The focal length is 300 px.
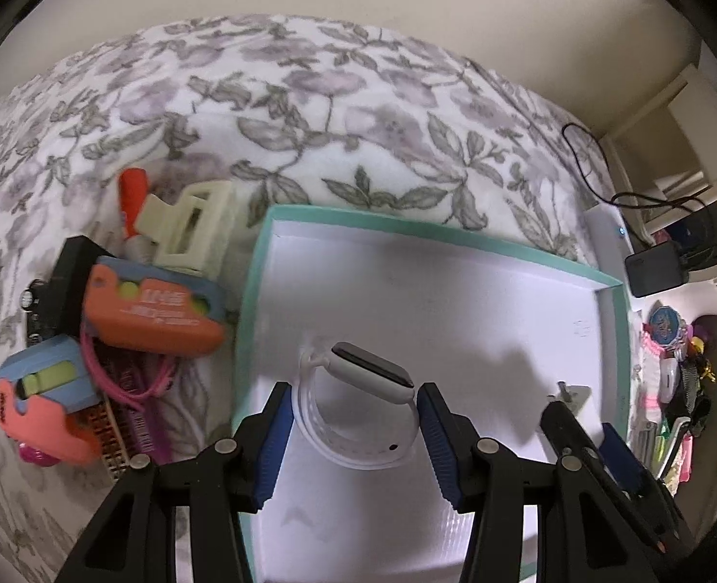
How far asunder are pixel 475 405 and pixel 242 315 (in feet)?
0.52

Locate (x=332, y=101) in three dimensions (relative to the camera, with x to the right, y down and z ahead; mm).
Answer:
(-22, -171, 226)

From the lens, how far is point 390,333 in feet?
0.60

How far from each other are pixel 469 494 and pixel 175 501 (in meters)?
0.08

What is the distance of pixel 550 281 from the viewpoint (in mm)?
227

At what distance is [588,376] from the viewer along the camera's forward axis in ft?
0.71

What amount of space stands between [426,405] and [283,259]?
0.12 meters

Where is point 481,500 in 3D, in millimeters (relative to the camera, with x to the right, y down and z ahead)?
(32, 53, 58)

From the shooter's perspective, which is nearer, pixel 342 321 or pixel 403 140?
pixel 342 321

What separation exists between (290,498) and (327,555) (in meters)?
0.05

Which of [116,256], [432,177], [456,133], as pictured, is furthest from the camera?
[456,133]

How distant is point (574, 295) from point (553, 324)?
0.165 ft

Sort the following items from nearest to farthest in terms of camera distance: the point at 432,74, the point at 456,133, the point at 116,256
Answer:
the point at 116,256 < the point at 456,133 < the point at 432,74

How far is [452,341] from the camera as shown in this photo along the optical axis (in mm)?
190

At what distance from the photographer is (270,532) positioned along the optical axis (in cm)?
13.4

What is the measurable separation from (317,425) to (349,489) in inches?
2.82

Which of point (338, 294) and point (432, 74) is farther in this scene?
point (432, 74)

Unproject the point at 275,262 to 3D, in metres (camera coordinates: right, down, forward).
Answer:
(-0.051, -0.018, 0.179)

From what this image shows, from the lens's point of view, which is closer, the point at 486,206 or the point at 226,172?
the point at 226,172

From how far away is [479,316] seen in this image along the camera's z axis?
0.20 meters

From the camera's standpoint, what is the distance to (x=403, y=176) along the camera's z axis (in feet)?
0.70

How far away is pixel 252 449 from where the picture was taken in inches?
2.84

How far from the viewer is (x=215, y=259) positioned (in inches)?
6.34
